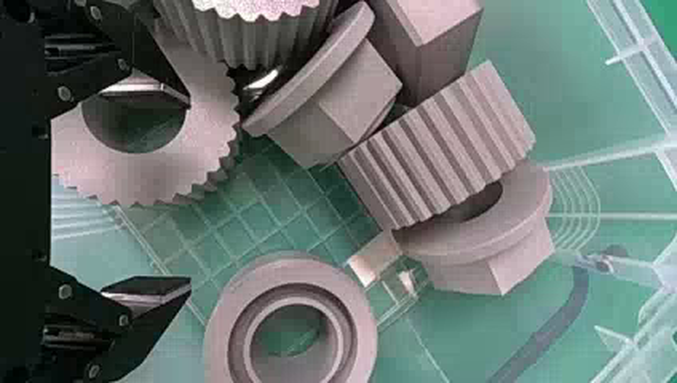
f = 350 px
Query: Tell me how far it is between the spot at (412, 190) and the spot at (369, 278). I need it in metres. Round it. Leave out the unit.
Result: 0.11
Query: What's the range from the camera to the spot at (190, 32)? I need it in metres. Round it. Leave out the unit.
Result: 0.18
Query: How far away from the viewer does the spot at (315, 198) sit? I need it in metres. Round it. Leave out the unit.
Result: 0.26
Query: Could you figure out which of the spot at (203, 107) and the spot at (269, 343) is farther away?
Result: spot at (269, 343)
Query: Which is further into the scene, the spot at (412, 190) or the spot at (251, 169)?
Result: spot at (251, 169)
Query: For this image, determine the depth of the spot at (369, 278). I need it in metres. Round it. Leave out the unit.
Result: 0.26
